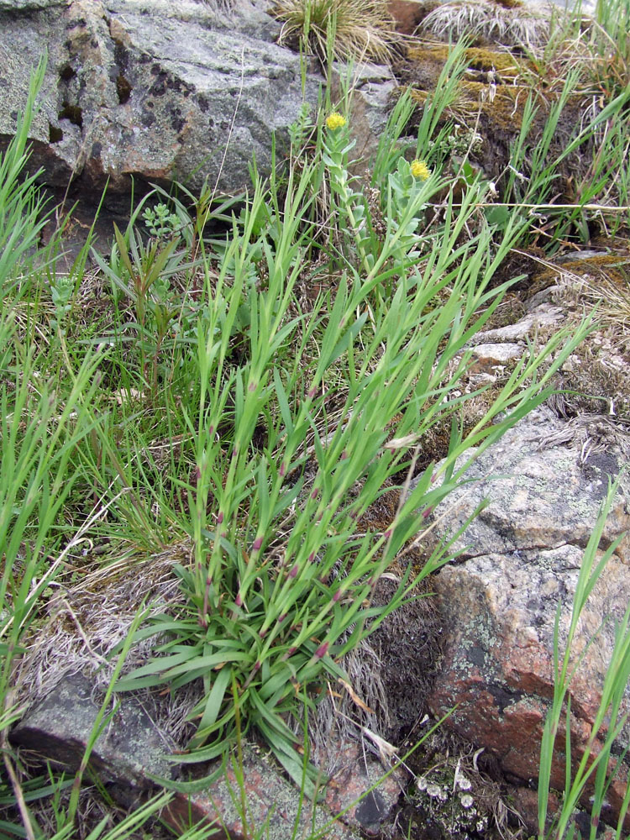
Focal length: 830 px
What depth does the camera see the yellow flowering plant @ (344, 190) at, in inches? about 28.0 inches
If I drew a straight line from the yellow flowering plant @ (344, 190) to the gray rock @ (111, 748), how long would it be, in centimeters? about 47.4 centimeters
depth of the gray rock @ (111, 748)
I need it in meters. about 0.485 meters
